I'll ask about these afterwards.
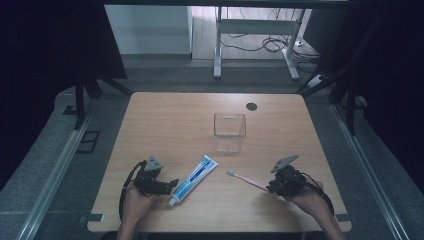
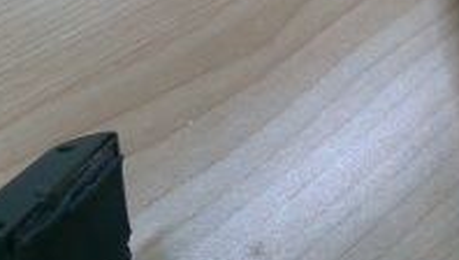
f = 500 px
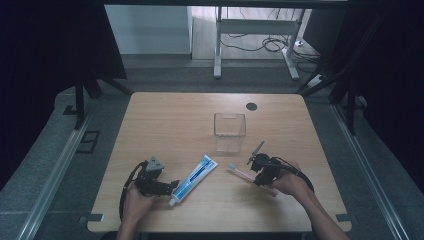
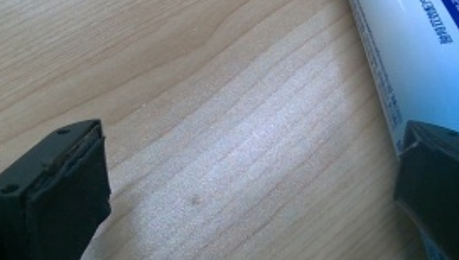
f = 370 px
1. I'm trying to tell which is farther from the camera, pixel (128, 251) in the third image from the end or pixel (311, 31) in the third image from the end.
pixel (311, 31) in the third image from the end
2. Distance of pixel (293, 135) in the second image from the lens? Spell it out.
one hundred thirty-four millimetres
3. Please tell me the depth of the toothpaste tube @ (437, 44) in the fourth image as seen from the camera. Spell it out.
one hundred thirteen millimetres
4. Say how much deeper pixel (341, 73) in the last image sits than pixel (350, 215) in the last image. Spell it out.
twenty-five millimetres
